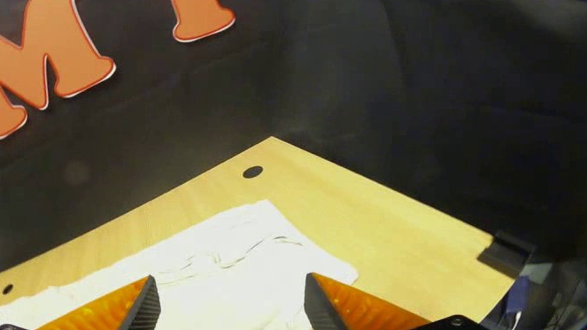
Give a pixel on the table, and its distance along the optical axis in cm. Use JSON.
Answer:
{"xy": [408, 249], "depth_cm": 37.1}

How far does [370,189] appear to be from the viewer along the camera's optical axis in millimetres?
523

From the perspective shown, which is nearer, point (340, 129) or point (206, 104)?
point (206, 104)

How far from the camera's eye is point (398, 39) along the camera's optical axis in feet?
2.292

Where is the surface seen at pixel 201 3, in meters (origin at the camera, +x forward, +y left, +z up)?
(0.518, 0.184, 0.414)

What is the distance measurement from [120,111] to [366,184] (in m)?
0.549

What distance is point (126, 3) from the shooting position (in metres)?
0.419

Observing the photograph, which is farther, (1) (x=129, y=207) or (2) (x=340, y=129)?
(2) (x=340, y=129)

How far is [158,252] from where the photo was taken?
1.600 ft

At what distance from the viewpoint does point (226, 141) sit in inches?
29.22

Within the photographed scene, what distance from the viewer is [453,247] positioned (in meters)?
0.345

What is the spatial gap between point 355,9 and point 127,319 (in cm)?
83.4

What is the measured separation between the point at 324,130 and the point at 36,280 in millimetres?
968

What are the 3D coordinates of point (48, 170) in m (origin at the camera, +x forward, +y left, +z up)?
(0.474, 0.557, -0.019)

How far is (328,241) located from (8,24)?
0.774m

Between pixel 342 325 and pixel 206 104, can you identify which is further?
pixel 206 104

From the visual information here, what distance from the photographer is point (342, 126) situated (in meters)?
0.851

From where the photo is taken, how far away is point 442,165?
0.772 m
